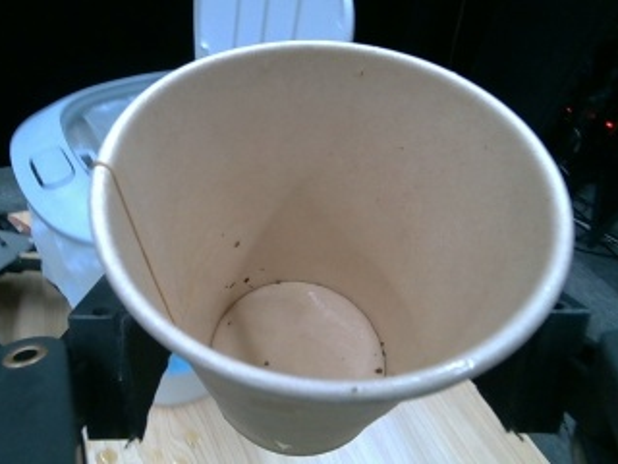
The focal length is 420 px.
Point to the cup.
(327, 240)
